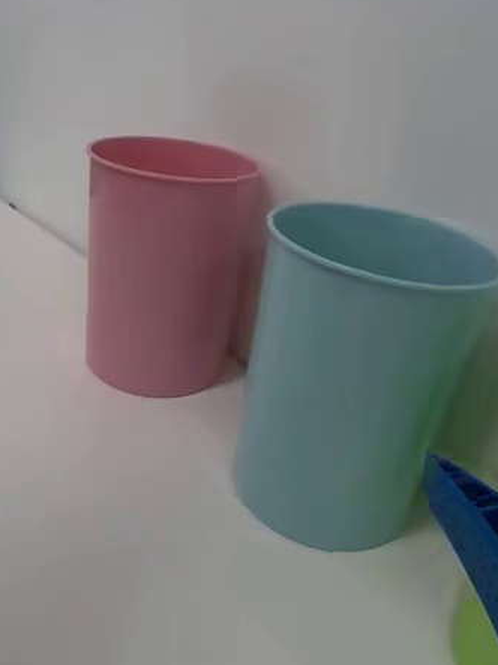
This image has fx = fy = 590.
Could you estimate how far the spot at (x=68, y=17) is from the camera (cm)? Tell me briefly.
About 75.1 cm from the camera.
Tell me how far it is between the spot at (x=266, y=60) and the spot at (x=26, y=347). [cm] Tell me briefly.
roughly 38.0 cm
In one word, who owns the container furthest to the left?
Unknown
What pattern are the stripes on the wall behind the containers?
The wall is plain, without stripes
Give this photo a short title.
Two pastel containers by a wall
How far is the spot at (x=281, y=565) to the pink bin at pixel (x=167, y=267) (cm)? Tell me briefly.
It's about 25.8 cm.
